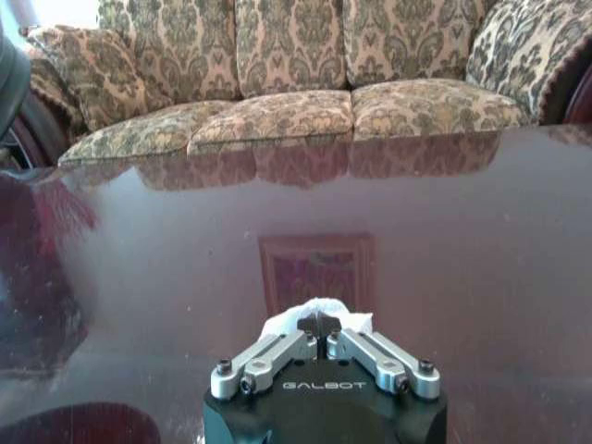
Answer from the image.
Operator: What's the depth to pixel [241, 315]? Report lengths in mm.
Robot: 268
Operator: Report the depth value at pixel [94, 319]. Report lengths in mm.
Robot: 289
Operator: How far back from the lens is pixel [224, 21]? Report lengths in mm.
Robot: 1462
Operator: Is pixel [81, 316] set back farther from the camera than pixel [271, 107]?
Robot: No.
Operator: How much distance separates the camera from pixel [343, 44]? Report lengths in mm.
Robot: 1404
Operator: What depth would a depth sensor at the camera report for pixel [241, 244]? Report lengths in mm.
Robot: 363
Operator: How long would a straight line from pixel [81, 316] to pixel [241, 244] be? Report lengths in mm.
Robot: 168
